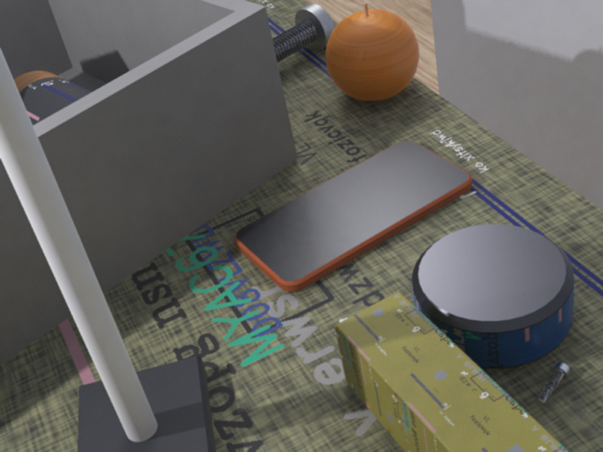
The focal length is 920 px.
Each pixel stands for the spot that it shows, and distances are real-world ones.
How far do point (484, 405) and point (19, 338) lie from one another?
11.40 inches

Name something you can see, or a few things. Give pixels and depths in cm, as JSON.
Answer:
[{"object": "phone", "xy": [350, 214], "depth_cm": 59.1}, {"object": "can", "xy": [497, 293], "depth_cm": 47.5}, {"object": "bolt", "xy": [552, 383], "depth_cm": 46.0}]

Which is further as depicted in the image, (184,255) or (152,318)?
(184,255)

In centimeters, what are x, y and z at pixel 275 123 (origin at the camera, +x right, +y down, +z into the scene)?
(-1.8, -7.1, 63.8)

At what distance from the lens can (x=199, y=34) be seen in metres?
0.578

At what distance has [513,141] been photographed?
3.466ft

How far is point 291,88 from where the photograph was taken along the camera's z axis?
2.452ft

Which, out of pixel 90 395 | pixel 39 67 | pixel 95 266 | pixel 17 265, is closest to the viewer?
pixel 90 395

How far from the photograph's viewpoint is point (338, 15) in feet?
7.529

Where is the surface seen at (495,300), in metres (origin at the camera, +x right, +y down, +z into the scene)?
(0.099, 0.038, 0.471)

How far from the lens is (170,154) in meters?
0.582

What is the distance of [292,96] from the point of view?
0.737 m

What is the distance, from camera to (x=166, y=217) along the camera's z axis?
59.9 centimetres

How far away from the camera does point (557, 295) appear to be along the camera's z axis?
46.7cm

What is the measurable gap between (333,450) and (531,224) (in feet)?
0.658

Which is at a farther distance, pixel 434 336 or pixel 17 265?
pixel 17 265

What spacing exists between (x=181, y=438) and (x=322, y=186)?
0.220 m

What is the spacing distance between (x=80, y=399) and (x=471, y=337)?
8.30 inches
